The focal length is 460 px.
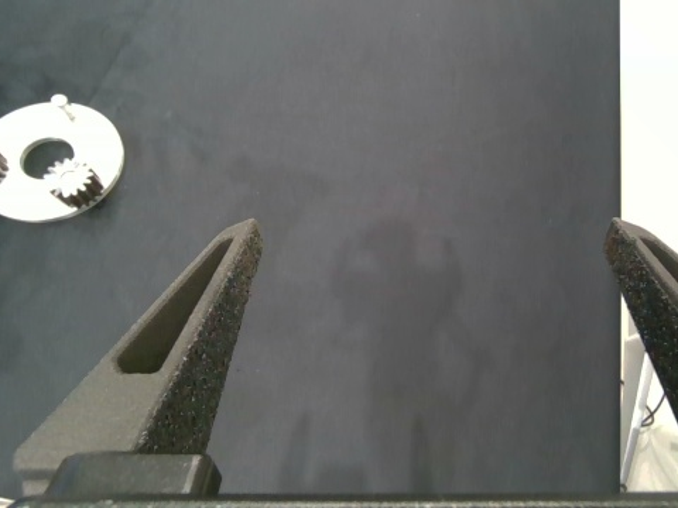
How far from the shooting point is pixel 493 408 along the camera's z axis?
42.4 cm

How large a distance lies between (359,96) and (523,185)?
22.2 centimetres

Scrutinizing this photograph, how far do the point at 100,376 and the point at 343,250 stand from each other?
0.402 meters

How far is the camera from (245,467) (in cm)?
40.5

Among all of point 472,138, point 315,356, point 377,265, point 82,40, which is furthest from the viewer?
point 82,40

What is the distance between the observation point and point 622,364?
0.443 meters

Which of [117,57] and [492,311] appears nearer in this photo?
[492,311]

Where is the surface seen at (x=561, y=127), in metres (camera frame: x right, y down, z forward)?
(0.278, -0.158, 0.544)

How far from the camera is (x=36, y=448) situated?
0.240 feet

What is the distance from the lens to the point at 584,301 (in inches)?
18.23

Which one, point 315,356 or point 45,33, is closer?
point 315,356

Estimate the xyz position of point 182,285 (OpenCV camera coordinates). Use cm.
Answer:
(-3.2, 0.7, 10.1)

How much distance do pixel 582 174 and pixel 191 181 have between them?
447 millimetres

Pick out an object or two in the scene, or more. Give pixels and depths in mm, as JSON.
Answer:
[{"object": "disc", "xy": [37, 198], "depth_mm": 484}]

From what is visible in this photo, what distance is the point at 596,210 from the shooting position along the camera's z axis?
50.2cm

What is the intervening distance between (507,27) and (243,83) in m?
0.362

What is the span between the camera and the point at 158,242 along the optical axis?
0.480m

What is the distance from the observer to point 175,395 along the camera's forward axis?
0.080 meters
